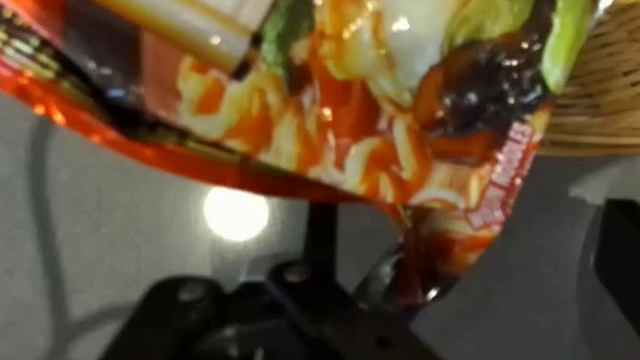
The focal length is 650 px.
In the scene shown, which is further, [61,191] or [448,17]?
[61,191]

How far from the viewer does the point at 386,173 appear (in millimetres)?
124

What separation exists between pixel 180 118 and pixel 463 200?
5.5 cm

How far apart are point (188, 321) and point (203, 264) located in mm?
133

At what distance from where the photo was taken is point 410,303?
13.9cm

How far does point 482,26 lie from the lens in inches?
4.97

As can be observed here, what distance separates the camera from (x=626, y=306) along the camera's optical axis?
15.0 cm

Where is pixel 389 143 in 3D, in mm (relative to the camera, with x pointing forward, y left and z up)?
(124, -13, 7)

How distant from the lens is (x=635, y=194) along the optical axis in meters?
0.213

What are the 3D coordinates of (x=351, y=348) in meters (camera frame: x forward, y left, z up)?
(0.093, -0.005, -0.024)

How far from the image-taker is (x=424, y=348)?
9.4 centimetres

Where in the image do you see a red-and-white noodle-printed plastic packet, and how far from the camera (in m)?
[321, 59], 0.124 m

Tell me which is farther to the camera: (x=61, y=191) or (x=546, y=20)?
(x=61, y=191)

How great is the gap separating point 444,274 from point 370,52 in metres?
0.047

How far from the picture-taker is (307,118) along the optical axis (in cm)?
12.2

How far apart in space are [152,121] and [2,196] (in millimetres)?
145

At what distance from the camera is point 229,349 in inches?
4.43

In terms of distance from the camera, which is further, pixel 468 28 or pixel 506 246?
pixel 506 246
